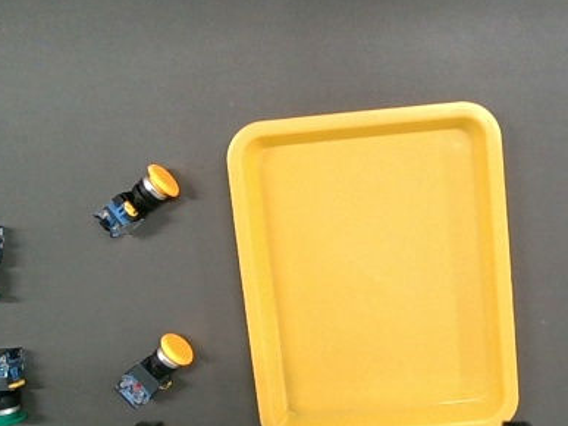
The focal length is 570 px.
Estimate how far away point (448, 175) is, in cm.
58.0
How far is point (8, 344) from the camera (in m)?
0.607
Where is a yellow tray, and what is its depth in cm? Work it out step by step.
Position in the image: (374, 275)
Edges: (243, 290), (509, 264)
Span in the image = √((509 - 243)² + (290 - 264)²) = 267 px
True span ≈ 26.7 cm
Distance from the camera = focal length × true span / span in the image = 570 × 26.7 / 267 = 57.0 cm
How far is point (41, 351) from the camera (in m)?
0.608
